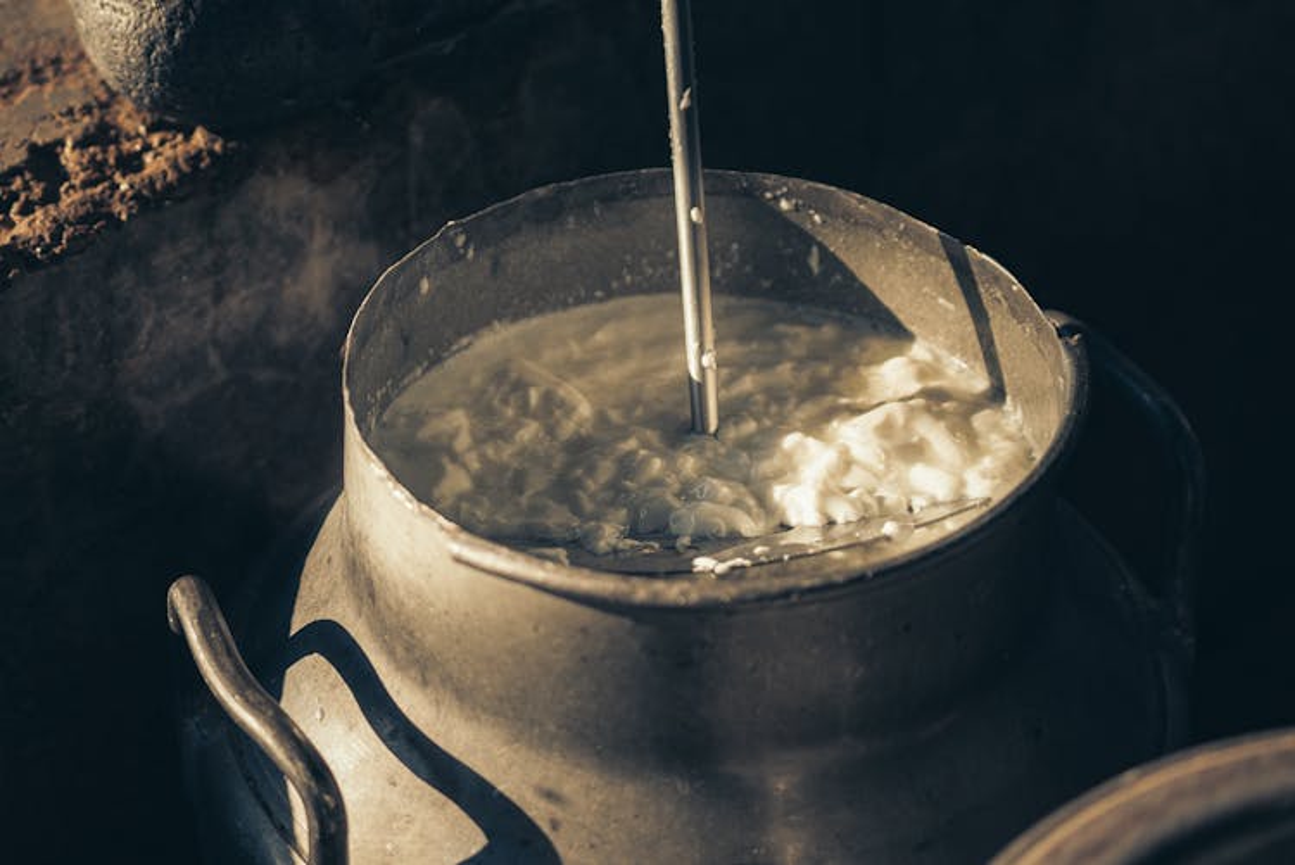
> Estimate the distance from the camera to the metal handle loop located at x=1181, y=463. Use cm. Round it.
The photo places the metal handle loop located at x=1181, y=463 at a depth of 68 centimetres.
